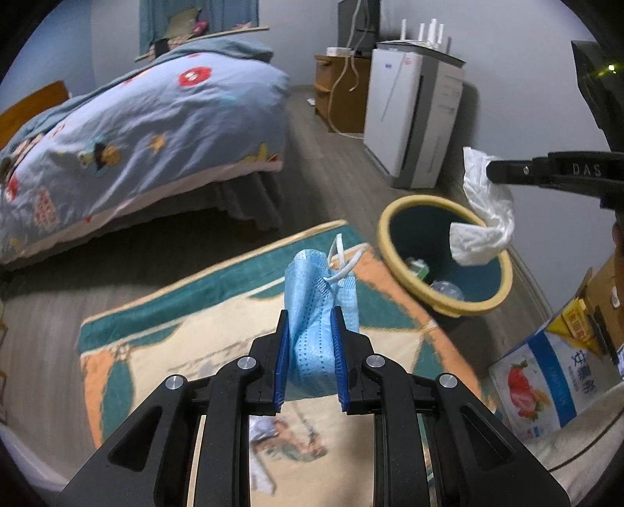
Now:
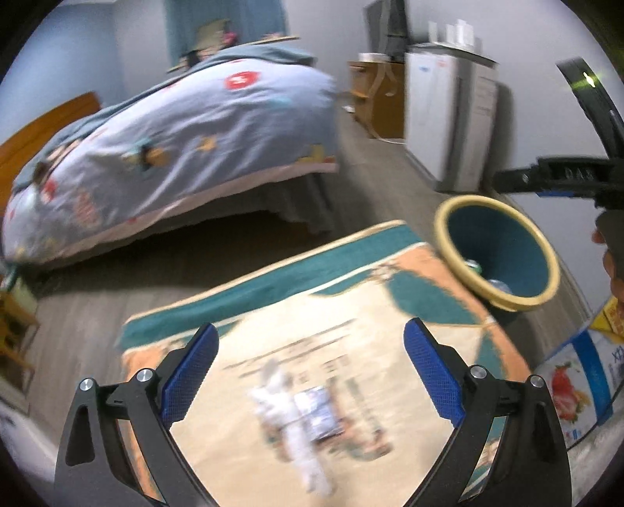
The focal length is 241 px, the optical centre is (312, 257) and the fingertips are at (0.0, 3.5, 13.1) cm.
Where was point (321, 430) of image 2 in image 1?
[256, 432]
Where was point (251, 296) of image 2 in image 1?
[192, 299]
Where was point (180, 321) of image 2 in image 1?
[128, 324]
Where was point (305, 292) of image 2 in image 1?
[242, 295]
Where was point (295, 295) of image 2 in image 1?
[233, 298]
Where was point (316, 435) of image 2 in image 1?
[253, 437]
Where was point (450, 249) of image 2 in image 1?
[392, 251]
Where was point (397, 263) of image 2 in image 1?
[336, 266]
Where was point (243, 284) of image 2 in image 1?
[185, 286]
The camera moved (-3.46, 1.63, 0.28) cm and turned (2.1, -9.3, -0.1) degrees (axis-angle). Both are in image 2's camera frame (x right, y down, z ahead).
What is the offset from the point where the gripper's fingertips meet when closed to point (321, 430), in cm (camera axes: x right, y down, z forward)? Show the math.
Same point in image 1: (256, 432)
Lens distortion: too large to triangulate
Estimated depth: about 19.4 cm
Right of the camera: about 0.9 cm
Down from the camera: about 17.1 cm
From the fingertips = (right, down, depth) - fingertips = (0.9, 17.1, 19.4) - (0.0, 3.5, 13.1) = (0.9, 13.6, 6.3) cm
Between the fingers? no
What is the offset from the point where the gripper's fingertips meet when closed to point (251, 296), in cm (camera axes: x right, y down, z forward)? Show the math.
Same point in image 1: (192, 299)
Lens distortion: too large to triangulate
Estimated depth: about 32.1 cm
Right of the camera: about -8.4 cm
Down from the camera: about 5.4 cm
From the fingertips = (right, down, depth) - fingertips = (-8.4, 5.4, 32.1) - (0.0, 3.5, 13.1) = (-8.4, 1.9, 19.0) cm
Between the fingers? no
